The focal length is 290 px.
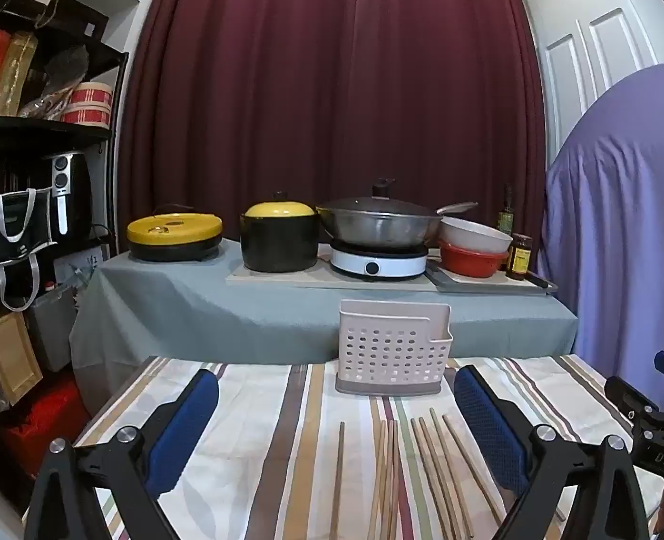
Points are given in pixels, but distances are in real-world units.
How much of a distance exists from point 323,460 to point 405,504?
0.120 meters

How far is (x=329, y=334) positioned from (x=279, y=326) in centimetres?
10.6

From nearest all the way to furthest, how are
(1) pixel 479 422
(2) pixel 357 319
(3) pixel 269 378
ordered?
(1) pixel 479 422, (2) pixel 357 319, (3) pixel 269 378

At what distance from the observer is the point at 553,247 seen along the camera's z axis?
32.44 inches

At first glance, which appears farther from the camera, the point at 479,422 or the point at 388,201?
the point at 388,201

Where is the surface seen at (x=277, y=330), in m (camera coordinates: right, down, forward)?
(-0.116, 0.127, 0.597)

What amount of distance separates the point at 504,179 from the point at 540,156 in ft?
0.607

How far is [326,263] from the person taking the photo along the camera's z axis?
2.685 feet

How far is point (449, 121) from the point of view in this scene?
960 millimetres

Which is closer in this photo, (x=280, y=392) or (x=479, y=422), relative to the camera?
(x=479, y=422)

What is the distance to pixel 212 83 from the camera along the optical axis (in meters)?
0.905

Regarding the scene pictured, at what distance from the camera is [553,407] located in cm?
37.0

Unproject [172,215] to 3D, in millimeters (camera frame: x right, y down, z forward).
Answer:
(-529, -189, 854)

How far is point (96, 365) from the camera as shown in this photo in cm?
58.9

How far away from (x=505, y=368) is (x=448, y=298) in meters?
0.217

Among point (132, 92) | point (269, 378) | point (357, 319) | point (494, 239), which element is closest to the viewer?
point (357, 319)

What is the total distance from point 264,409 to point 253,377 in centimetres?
9.2

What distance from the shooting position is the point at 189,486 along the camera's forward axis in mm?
240

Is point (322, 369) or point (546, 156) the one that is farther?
point (546, 156)

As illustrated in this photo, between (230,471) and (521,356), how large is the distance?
69.9cm

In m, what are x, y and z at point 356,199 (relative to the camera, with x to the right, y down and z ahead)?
(0.062, -0.177, 0.714)

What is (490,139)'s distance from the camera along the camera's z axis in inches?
38.35

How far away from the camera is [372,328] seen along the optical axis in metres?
0.424
